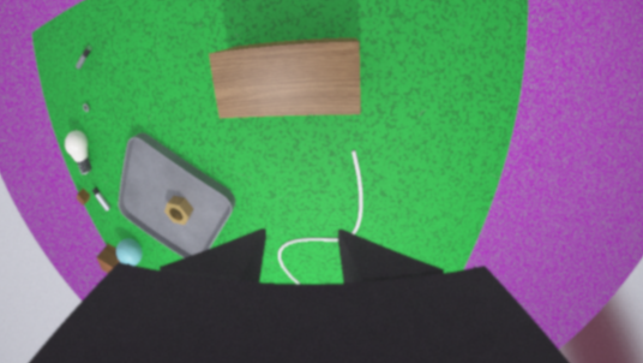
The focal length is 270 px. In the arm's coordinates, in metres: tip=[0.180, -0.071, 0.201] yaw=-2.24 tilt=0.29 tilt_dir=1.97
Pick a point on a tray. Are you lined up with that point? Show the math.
Tray: at (166, 183)
Going straight down, the gripper lands at: (325, 122)
Gap right in the image ≈ -0.233 m
Gap up in the image ≈ -0.108 m
Image right, in the arm's axes = (cos(yaw), sin(yaw)) = (cos(-2.24), sin(-2.24)) = (-0.620, -0.784)
Image up, in the arm's axes = (-sin(yaw), cos(yaw)) = (0.784, -0.620)
Move = gap right × image right + gap up × image up = -0.233 × (-0.620, -0.784) + (-0.108) × (0.784, -0.620) = (0.060, 0.250) m
Target = tip + move = (0.180, -0.071) + (0.060, 0.250) = (0.240, 0.179) m
Distance to move = √(0.060² + 0.250²) = 0.257 m
Lined up (within 0.02 m)? 0.257 ≥ 0.02, so no
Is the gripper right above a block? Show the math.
Block: at (288, 78)
Going straight down, the gripper lands at: (325, 122)
Gap right in the image ≈ -0.028 m
Gap up in the image ≈ 0.061 m
Image right, in the arm's axes = (cos(yaw), sin(yaw)) = (cos(-2.24), sin(-2.24)) = (-0.620, -0.784)
Image up, in the arm's axes = (-sin(yaw), cos(yaw)) = (0.784, -0.620)
Move = gap right × image right + gap up × image up = -0.028 × (-0.620, -0.784) + 0.061 × (0.784, -0.620) = (0.065, -0.016) m
Target = tip + move = (0.180, -0.071) + (0.065, -0.016) = (0.245, -0.087) m
Distance to move = √(0.065² + (-0.016)²) = 0.067 m
Lined up (within 0.02 m)? 0.067 ≥ 0.02, so no
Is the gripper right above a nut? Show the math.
Nut: at (181, 206)
Going straight down, the gripper lands at: (325, 122)
Gap right in the image ≈ -0.200 m
Gap up in the image ≈ -0.132 m
Image right, in the arm's axes = (cos(yaw), sin(yaw)) = (cos(-2.24), sin(-2.24)) = (-0.620, -0.784)
Image up, in the arm's axes = (-sin(yaw), cos(yaw)) = (0.784, -0.620)
Move = gap right × image right + gap up × image up = -0.200 × (-0.620, -0.784) + (-0.132) × (0.784, -0.620) = (0.021, 0.239) m
Target = tip + move = (0.180, -0.071) + (0.021, 0.239) = (0.201, 0.168) m
Distance to move = √(0.021² + 0.239²) = 0.240 m
Lined up (within 0.02 m)? 0.240 ≥ 0.02, so no
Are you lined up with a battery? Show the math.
Battery: at (84, 57)
Going straight down, the gripper lands at: (325, 122)
Gap right in the image ≈ -0.349 m
Gap up in the image ≈ 0.095 m
Image right, in the arm's axes = (cos(yaw), sin(yaw)) = (cos(-2.24), sin(-2.24)) = (-0.620, -0.784)
Image up, in the arm's axes = (-sin(yaw), cos(yaw)) = (0.784, -0.620)
Move = gap right × image right + gap up × image up = -0.349 × (-0.620, -0.784) + 0.095 × (0.784, -0.620) = (0.291, 0.215) m
Target = tip + move = (0.180, -0.071) + (0.291, 0.215) = (0.471, 0.144) m
Distance to move = √(0.291² + 0.215²) = 0.362 m
Lined up (within 0.02 m)? 0.362 ≥ 0.02, so no
